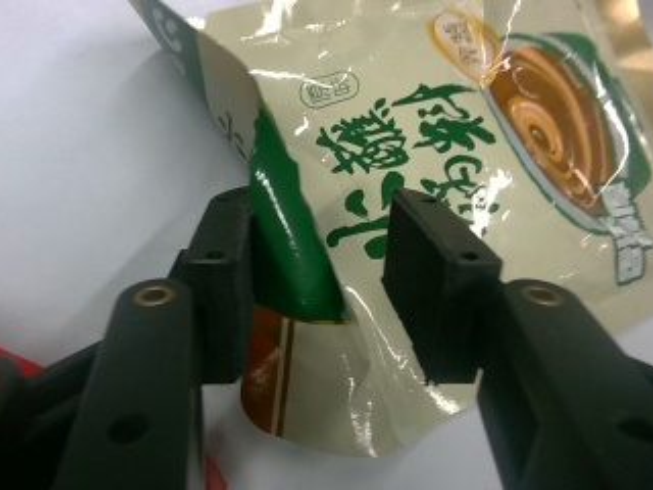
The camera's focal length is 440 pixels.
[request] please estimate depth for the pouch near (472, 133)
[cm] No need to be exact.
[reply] 13 cm
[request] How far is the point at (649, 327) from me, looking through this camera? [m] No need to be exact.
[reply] 0.15 m
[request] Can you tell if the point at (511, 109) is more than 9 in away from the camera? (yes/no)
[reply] No
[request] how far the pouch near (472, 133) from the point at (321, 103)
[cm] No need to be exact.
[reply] 5 cm
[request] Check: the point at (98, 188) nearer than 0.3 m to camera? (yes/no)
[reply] Yes
